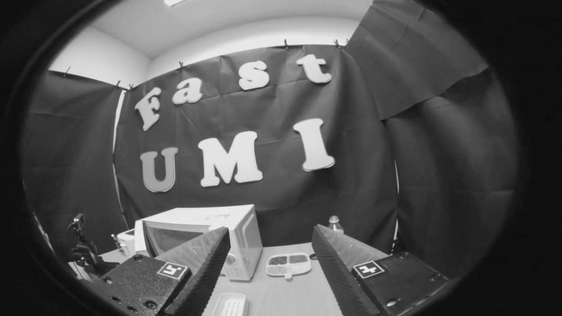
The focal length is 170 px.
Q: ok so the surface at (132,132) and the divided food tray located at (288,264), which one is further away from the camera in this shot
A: surface at (132,132)
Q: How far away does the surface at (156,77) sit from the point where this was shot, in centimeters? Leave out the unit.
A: 89.4
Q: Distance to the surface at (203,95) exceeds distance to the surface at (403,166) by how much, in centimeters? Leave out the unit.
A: 23.9
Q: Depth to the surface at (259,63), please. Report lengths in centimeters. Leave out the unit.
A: 95.9
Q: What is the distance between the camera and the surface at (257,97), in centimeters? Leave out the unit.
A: 92.0
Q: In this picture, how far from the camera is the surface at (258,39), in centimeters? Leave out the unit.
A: 112.2
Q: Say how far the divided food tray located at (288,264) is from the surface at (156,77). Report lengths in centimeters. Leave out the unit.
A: 160.4
